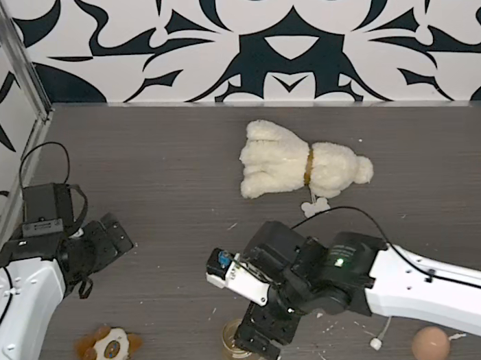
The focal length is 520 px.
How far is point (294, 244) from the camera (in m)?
0.60
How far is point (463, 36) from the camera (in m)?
1.14
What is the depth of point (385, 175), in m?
1.09
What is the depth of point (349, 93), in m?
1.26
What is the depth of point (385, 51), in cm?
116.3
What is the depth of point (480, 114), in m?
1.25
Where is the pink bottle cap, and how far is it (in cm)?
(430, 346), 84.1 cm
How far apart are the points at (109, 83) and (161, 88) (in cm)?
12.0
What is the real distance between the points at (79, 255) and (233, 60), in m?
0.62
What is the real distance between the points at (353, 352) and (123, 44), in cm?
78.6
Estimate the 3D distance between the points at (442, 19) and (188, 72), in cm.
57.2
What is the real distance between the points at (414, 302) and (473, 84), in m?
0.86
